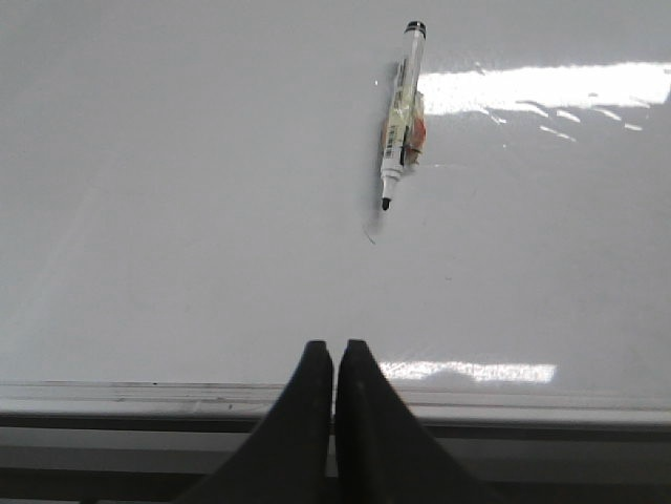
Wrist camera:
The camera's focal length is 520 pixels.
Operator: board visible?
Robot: Yep
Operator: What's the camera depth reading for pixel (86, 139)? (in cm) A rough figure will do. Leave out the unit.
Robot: 37
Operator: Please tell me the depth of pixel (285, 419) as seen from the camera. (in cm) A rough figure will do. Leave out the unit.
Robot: 8
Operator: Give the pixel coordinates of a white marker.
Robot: (401, 114)
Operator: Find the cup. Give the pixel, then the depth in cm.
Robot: No cup in view
